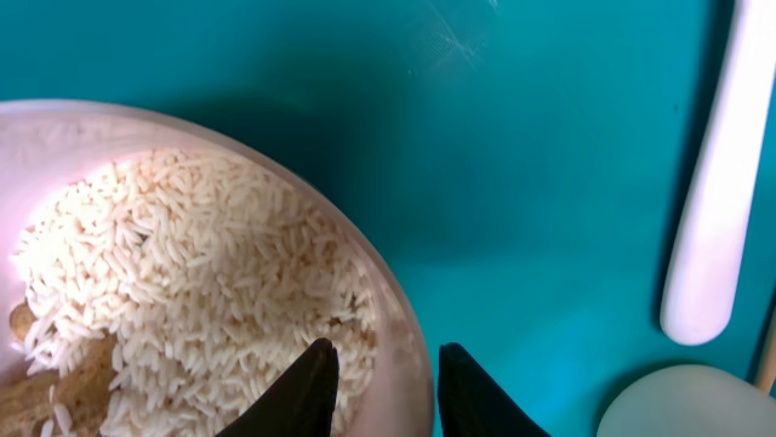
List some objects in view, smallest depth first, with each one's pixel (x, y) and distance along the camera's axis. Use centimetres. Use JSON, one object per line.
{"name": "brown wooden stick", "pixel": [26, 404], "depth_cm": 9.7}
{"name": "white rice", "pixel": [210, 273], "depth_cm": 10.5}
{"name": "white plastic handle", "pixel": [702, 277], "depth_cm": 12.1}
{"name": "white round object", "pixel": [690, 401], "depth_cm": 12.4}

